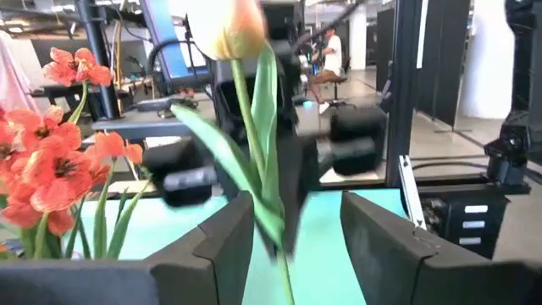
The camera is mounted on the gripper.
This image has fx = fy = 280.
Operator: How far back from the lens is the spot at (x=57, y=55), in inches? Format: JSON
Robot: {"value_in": 6.9}
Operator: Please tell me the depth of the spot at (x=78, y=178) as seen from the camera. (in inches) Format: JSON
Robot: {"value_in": 5.6}
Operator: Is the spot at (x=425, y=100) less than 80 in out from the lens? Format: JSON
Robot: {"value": false}
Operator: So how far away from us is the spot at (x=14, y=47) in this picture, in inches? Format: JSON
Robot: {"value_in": 126.7}
